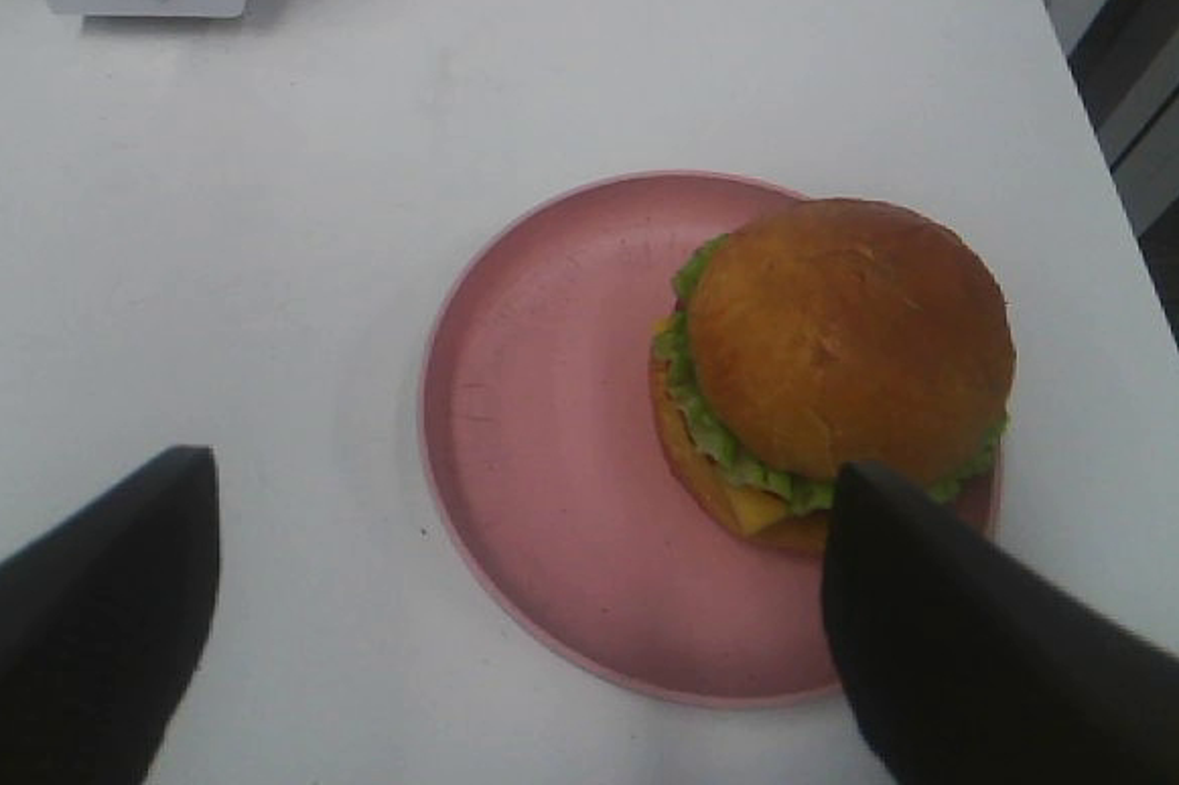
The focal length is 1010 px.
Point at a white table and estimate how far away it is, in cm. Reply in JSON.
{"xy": [494, 13], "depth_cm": 51.4}
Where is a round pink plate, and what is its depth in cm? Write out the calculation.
Location: (534, 422)
Edge pixels: (600, 183), (638, 686)
Apparent span = sqrt((638 - 600)^2 + (686 - 183)^2) = 504 px
Physical span ≈ 19.3 cm
Distance from the camera = focal length * physical span / apparent span = 1010 * 19.3 / 504 = 38.7 cm
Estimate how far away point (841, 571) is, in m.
0.112
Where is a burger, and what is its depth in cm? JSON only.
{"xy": [837, 370], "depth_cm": 29.7}
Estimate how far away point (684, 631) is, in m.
0.345
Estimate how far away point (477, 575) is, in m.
0.340
